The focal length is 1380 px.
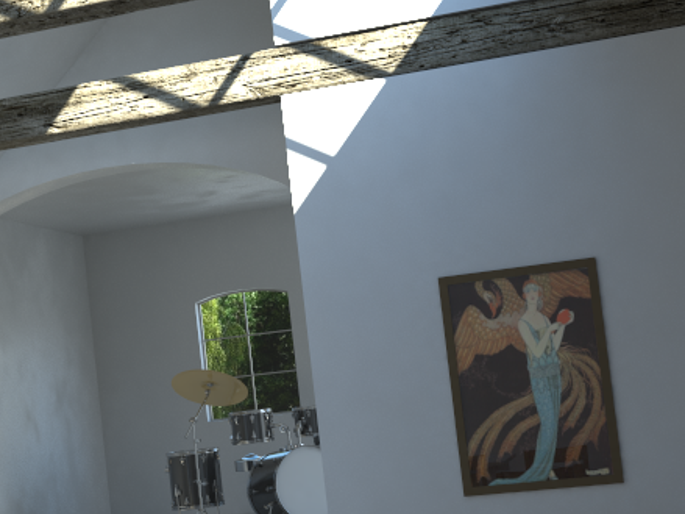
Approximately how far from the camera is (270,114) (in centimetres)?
825

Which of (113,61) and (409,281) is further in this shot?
(113,61)

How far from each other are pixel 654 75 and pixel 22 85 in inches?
147

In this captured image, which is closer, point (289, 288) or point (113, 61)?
point (113, 61)

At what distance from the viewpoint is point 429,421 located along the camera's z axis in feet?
21.8

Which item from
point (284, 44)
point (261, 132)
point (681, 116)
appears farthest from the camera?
point (261, 132)

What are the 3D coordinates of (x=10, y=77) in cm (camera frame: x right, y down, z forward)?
(-194, -105, 801)

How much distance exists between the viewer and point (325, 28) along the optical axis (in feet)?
22.6

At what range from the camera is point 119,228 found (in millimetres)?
13755

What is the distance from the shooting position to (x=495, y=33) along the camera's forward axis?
6.73 meters

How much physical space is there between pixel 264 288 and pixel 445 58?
6.99 metres

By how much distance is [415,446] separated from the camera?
6656 millimetres

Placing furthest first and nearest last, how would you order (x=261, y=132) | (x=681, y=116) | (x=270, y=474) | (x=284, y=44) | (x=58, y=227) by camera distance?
1. (x=58, y=227)
2. (x=270, y=474)
3. (x=261, y=132)
4. (x=284, y=44)
5. (x=681, y=116)

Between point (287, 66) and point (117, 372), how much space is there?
7.45m

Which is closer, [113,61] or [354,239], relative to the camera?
[354,239]

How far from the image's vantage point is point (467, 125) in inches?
264

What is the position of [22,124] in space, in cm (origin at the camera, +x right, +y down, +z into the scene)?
(-169, -70, 723)

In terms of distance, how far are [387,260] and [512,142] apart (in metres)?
0.81

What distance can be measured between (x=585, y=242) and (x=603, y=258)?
11cm

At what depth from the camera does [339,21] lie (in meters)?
6.88

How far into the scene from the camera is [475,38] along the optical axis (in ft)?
22.1

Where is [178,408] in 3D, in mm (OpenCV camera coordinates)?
(-1628, 1504, 13633)

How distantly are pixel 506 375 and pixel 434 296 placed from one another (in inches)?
20.0
